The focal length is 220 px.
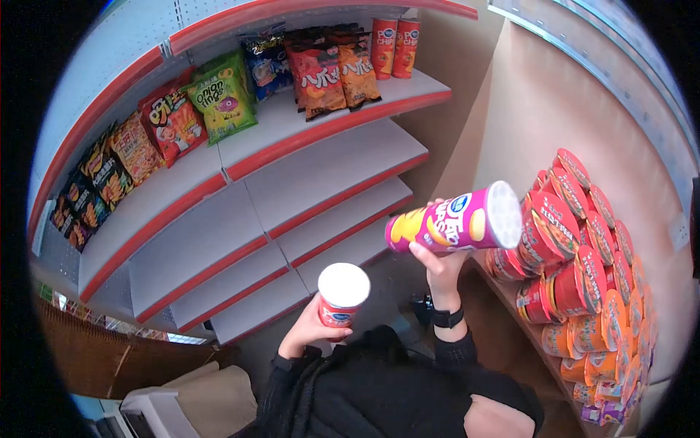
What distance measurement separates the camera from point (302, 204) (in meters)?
0.70

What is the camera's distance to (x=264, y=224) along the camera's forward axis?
662 millimetres

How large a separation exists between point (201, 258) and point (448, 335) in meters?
0.78

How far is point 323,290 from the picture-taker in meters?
0.29

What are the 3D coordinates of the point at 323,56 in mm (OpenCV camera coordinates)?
(-86, -350, 352)

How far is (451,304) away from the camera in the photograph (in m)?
0.33

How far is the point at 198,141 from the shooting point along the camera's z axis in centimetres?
40.3

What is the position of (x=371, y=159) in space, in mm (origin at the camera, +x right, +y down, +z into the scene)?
(20, -241, 752)

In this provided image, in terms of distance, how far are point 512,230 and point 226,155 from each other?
0.52m

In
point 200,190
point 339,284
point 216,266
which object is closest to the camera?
point 339,284

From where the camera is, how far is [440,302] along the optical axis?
0.34 meters

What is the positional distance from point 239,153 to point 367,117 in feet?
1.00

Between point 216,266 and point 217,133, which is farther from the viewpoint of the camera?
point 216,266

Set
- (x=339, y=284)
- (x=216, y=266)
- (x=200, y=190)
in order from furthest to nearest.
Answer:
1. (x=216, y=266)
2. (x=200, y=190)
3. (x=339, y=284)

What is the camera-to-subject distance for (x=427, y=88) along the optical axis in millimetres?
537

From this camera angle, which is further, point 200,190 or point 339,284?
point 200,190

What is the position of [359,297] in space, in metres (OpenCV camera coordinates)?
(-0.009, 0.093, 0.292)

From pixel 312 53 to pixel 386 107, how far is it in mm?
232

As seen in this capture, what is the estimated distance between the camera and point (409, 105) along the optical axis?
1.706 ft

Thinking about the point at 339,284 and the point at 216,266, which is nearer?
the point at 339,284

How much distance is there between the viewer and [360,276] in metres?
0.31

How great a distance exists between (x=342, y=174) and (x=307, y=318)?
0.49m

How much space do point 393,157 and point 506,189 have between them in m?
0.61
